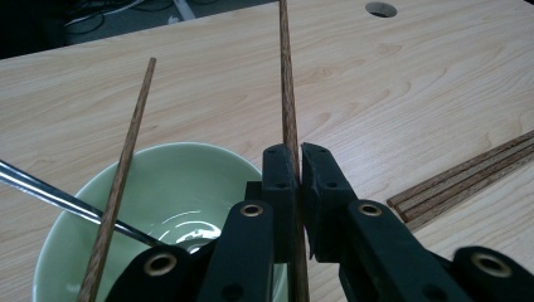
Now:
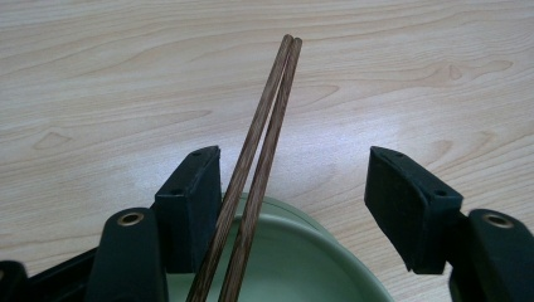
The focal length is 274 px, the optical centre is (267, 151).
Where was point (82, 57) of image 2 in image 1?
[58, 110]
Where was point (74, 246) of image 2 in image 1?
hidden
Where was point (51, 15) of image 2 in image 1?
[31, 89]
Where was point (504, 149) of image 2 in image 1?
[367, 110]
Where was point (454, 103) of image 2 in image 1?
[329, 90]
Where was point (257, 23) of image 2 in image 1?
[184, 67]
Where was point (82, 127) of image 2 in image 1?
[62, 153]
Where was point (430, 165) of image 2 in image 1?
[316, 130]
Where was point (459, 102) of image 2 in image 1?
[332, 89]
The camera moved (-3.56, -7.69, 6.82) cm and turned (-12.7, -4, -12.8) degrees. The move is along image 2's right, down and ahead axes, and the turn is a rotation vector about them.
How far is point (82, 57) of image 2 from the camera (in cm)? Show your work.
In image 1: (58, 110)
Lens distortion: small
Without the rotation = (58, 110) rotated by (12.7, 4, 12.8) degrees = (93, 3)
Parallax in y = 3 − 57 = -54 px
Pixels from centre = 3 − 151 = -148 px
Depth = (focal length × move down − pixels from centre × move ahead) / parallax = (274 × (-7.69) − (-148) × 6.82) / (-54) = (-2107.06 − (-1009.36)) / (-54) = -1097.7 / (-54) = 20.3 cm
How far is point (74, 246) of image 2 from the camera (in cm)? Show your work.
In image 1: hidden, so can't triangulate
Estimated depth ≈ 15.3 cm
